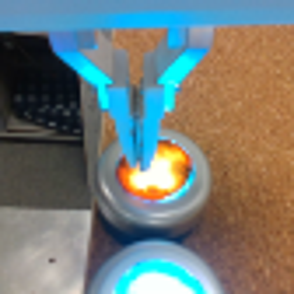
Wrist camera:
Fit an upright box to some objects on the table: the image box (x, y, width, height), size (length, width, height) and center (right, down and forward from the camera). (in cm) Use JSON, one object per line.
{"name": "round silver metal container", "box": [98, 130, 112, 108], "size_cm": [6.6, 5.8, 3.9], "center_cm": [0.4, 2.9, 22.3]}

